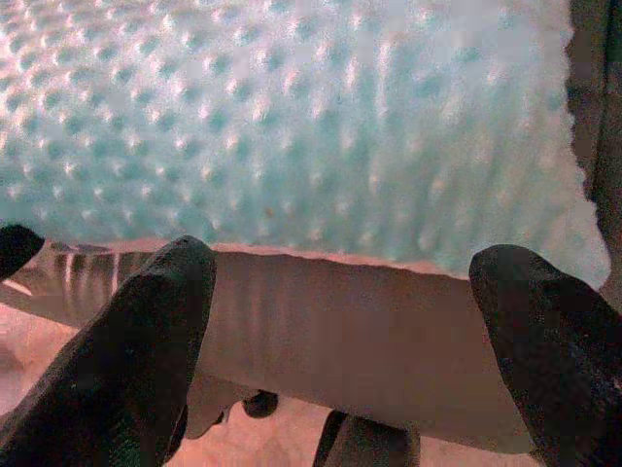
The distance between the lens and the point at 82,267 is 300 millimetres.
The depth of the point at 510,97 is 106 millimetres.
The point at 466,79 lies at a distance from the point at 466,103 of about 6 millimetres.
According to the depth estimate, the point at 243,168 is 126 millimetres from the camera.
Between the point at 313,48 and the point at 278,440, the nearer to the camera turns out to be the point at 313,48.
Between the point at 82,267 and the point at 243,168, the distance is 238 millimetres.
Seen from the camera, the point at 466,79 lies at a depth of 106 millimetres.
